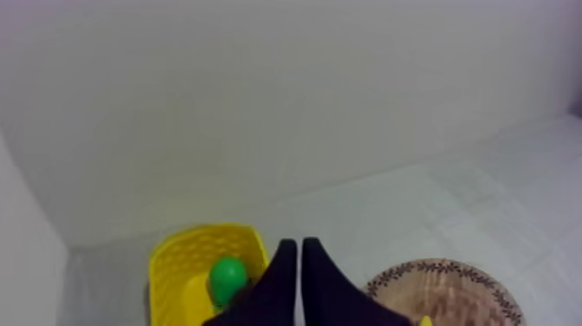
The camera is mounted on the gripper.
From the lens, the basket near [173, 268] is about 20.5 inches away.
Of the point at [345, 220] and the point at [469, 277], the one in front from the camera's view is the point at [469, 277].
From the viewpoint of this photo, the point at [149, 127] is 22.7 inches away.
